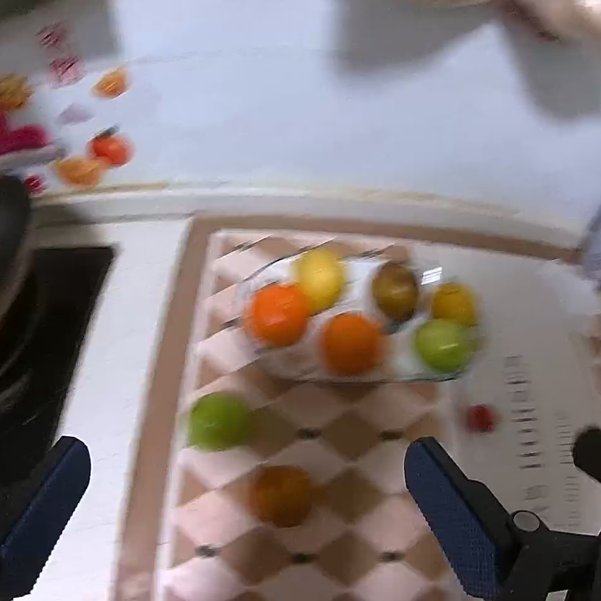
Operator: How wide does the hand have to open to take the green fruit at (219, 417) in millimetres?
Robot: 53
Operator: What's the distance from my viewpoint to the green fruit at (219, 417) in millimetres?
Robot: 316
